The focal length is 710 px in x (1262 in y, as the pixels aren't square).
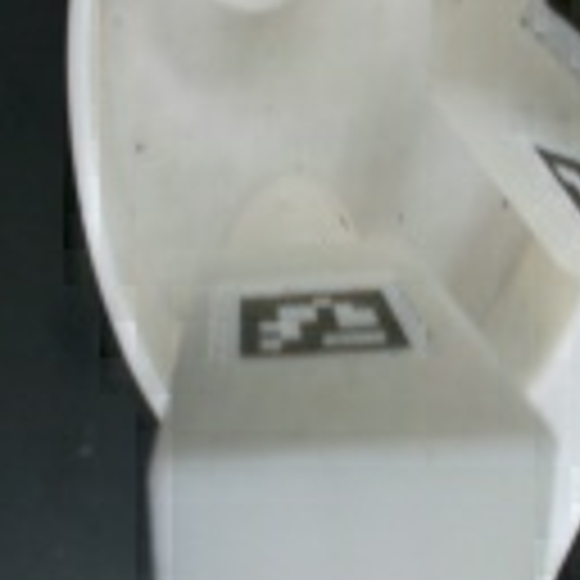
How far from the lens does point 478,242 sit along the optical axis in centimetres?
15.7

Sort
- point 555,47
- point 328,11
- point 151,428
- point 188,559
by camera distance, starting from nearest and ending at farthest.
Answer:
point 188,559
point 555,47
point 328,11
point 151,428

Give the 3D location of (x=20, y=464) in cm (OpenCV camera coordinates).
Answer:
(-6.0, 2.2, 15.9)

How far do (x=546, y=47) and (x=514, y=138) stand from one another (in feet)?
0.036

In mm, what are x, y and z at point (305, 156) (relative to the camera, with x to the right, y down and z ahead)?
(3, -15, 145)

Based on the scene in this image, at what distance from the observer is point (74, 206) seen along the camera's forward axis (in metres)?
0.149

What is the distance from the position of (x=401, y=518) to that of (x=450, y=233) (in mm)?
91

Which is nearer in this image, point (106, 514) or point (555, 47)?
point (555, 47)

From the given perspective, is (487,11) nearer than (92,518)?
Yes

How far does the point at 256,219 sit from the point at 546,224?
0.183ft

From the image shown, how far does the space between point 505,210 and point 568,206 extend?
4.7cm

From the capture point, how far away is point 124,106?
136mm

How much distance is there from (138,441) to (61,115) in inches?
1.77

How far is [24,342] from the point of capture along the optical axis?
153mm

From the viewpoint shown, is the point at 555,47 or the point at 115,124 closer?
the point at 555,47

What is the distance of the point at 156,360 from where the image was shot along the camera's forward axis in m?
0.129

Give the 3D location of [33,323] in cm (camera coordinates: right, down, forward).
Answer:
(-5.4, 0.4, 15.2)

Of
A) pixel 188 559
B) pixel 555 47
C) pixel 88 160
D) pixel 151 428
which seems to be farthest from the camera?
pixel 151 428

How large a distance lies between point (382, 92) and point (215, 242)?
38 millimetres

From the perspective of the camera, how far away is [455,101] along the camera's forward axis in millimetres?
119

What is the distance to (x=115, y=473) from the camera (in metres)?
0.163

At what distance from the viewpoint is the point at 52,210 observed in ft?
0.485

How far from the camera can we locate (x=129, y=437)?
0.531 feet
